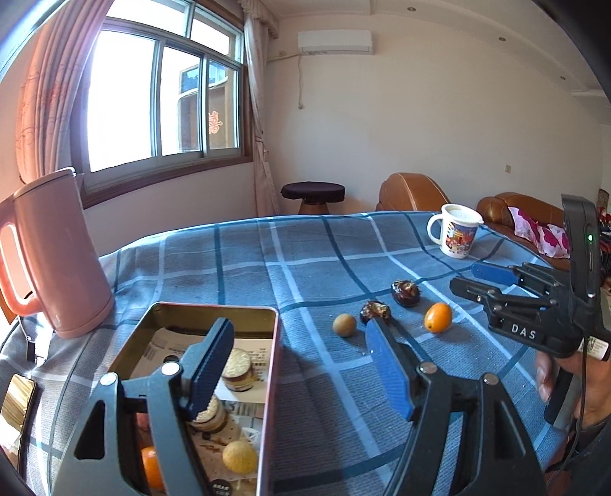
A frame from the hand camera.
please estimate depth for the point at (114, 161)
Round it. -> It's about 0.9m away.
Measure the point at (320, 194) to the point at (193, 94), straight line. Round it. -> I'd say 1.4m.
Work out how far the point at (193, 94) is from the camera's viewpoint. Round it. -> Its depth is about 1.3m.
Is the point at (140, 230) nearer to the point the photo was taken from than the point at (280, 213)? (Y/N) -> Y
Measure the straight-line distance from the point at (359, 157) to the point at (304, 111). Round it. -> About 0.8m, straight-line.
